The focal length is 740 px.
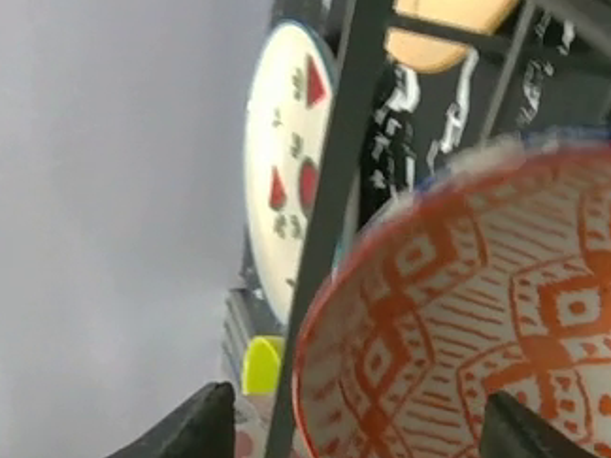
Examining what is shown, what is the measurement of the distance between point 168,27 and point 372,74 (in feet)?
1.53

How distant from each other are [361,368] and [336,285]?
0.03 meters

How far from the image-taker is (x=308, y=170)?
50.4 centimetres

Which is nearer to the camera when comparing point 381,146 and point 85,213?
point 381,146

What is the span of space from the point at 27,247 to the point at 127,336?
0.14 metres

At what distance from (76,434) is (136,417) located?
0.07 meters

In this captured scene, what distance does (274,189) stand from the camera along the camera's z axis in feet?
1.88

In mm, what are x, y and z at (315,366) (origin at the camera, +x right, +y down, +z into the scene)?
(2, 30, 157)

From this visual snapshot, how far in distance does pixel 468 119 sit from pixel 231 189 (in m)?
0.40

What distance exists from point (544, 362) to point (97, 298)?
590 mm

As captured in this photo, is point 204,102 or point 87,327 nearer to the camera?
point 204,102

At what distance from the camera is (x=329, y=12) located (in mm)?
481

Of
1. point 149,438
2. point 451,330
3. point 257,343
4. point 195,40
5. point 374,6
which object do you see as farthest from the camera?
point 195,40

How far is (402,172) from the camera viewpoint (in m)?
0.39

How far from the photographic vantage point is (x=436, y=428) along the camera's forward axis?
189 mm

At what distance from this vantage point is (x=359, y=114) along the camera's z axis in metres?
0.17

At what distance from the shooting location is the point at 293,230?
54.2 centimetres

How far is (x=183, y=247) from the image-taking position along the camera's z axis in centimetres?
72.0

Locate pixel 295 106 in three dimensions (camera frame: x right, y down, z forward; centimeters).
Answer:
(-0.6, -8.4, 52.3)

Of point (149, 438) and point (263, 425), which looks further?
point (263, 425)

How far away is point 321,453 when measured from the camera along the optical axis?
16.3 cm

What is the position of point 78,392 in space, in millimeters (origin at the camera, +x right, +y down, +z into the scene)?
(-238, 173, 779)

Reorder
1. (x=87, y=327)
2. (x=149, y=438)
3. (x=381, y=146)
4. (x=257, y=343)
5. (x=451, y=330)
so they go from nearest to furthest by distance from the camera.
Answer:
1. (x=149, y=438)
2. (x=451, y=330)
3. (x=381, y=146)
4. (x=257, y=343)
5. (x=87, y=327)
